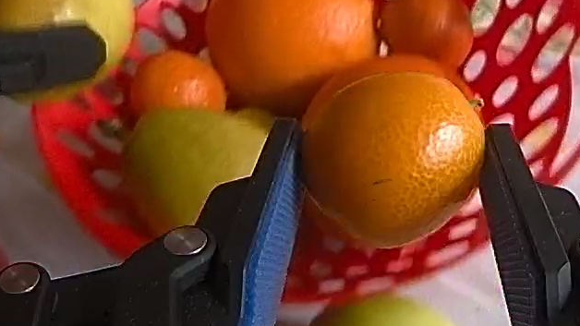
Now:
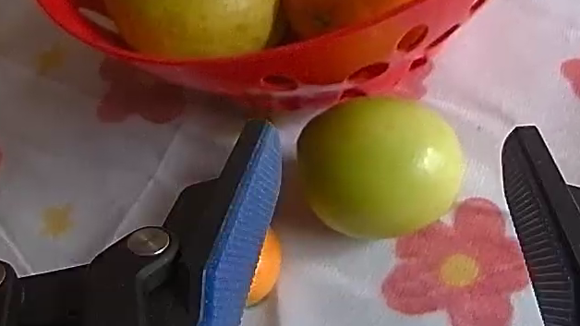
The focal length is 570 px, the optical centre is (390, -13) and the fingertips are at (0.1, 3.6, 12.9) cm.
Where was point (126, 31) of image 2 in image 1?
[139, 202]
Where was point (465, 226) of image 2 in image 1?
out of view
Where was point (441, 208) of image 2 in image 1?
out of view
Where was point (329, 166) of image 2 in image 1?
out of view
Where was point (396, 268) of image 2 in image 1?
out of view
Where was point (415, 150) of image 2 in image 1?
out of view
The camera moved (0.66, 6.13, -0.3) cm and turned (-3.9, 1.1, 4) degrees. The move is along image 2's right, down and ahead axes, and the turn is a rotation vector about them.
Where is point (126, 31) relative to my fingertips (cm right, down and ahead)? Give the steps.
Match in image 1: (139, 202)
Lens distortion: too large to triangulate
Depth by eye ~ 18.6 cm
Right of the camera ~ -9.4 cm
Down from the camera ~ 1.6 cm
From the fingertips = (right, down, depth) - fingertips = (-9.4, 1.6, 18.6) - (0.1, 3.6, 12.9) = (-9.5, -2.0, 5.7) cm
Between the fingers? no
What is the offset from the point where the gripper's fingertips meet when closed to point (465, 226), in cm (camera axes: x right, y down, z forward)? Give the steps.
Match in image 1: out of view, so can't triangulate
Depth by eye ~ 19.4 cm
Right of the camera ~ 2.7 cm
Down from the camera ~ 8.7 cm
From the fingertips = (right, down, depth) - fingertips = (2.7, 8.7, 19.4) - (0.1, 3.6, 12.9) = (2.6, 5.1, 6.5) cm
Between the fingers? no
